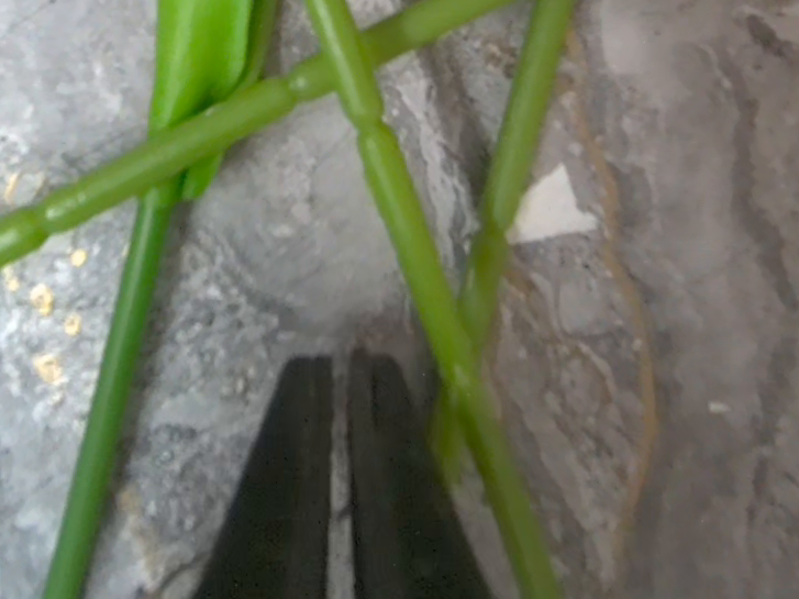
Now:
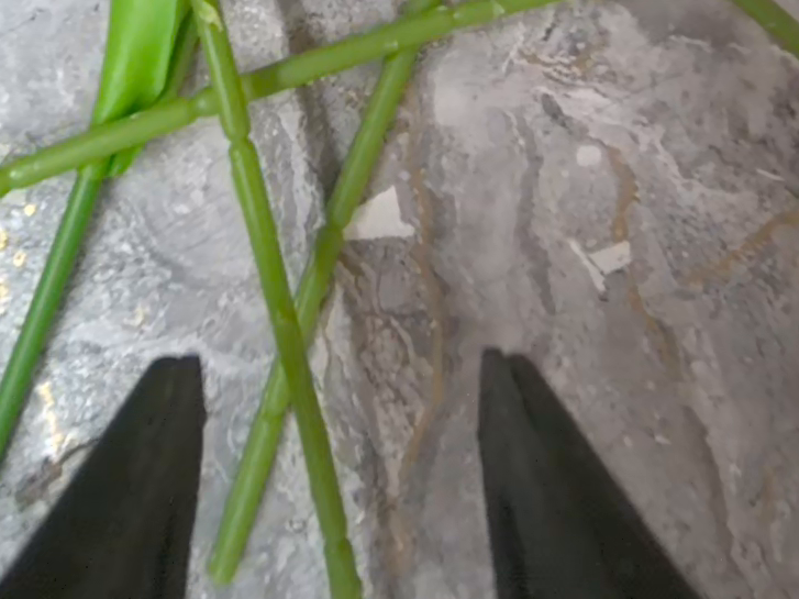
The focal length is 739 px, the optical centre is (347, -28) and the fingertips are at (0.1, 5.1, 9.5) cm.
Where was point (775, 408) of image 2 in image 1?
out of view
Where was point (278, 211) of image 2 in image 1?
[412, 217]
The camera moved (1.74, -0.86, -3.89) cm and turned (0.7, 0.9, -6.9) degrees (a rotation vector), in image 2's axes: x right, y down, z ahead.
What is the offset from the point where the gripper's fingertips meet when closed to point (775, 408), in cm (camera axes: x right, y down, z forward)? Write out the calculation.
Match in image 1: out of view, so can't triangulate
Depth by eye: about 15.2 cm
Right of the camera: about 8.9 cm
Down from the camera: about 8.4 cm
Offset = (right, down, depth) - fingertips = (8.9, 8.4, 15.2) - (0.1, 5.1, 9.5) = (8.8, 3.3, 5.7) cm
If I closed now, would that point be between the fingertips? no
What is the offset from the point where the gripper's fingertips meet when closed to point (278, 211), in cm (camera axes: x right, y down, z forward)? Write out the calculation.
Match in image 1: (412, 217)
Lens distortion: small
Corrected for the turn = (412, 217) rotated by (-0.7, -0.9, 6.9) degrees = (370, 232)
Shift in x = 370 - 278 = 92 px
Pixels from centre = 370 - 347 = 23 px
Depth = (focal length * move right - pixels from centre * move ahead) / shift = (739 * 1.74 - 23 * (-3.89)) / 92 = (1285.86 - (-89.47)) / 92 = 1375.33 / 92 = 14.9 cm
Right of the camera: about -1.4 cm
Down from the camera: about 4.5 cm
Offset = (right, down, depth) - fingertips = (-1.4, 4.5, 14.9) - (0.1, 5.1, 9.5) = (-1.5, -0.6, 5.4) cm
If I closed now, would that point be between the fingertips? no
